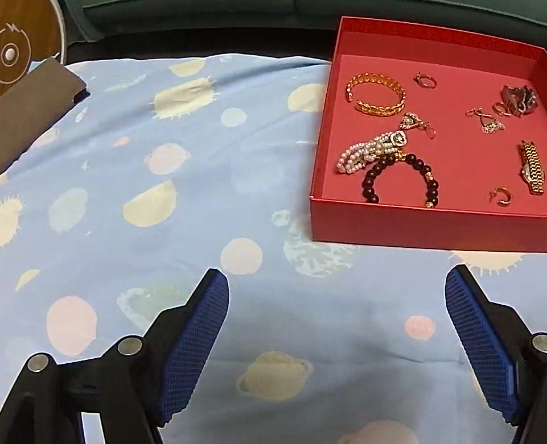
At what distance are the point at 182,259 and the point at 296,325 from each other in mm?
92

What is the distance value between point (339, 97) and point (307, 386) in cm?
25.0

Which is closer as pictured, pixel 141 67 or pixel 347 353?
pixel 347 353

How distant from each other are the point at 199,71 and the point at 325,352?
0.308m

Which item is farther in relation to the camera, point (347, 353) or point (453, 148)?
point (453, 148)

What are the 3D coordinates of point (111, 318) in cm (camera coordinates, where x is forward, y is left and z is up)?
(22.5, 11.6, -6.9)

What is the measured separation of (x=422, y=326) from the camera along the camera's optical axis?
0.197 m

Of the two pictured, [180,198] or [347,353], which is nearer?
[347,353]

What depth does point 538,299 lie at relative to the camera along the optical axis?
0.615ft

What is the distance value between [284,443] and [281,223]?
0.148 metres

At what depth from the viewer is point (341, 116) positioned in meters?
0.299

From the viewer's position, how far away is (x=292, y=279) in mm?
227

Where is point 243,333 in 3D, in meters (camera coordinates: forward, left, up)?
(0.212, 0.020, -0.069)

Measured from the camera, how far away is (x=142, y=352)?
3.04 inches

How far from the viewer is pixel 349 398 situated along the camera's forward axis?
18.1cm

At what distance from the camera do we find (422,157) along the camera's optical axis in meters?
0.265

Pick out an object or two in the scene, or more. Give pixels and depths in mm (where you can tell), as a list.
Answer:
- pearl bracelet (365, 154)
- dark bead bracelet (399, 179)
- small ring (424, 79)
- hoop earring (501, 196)
- blue planet-print cloth (137, 199): 259 mm
- gold watch (531, 167): 235 mm

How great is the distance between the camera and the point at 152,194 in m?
0.261
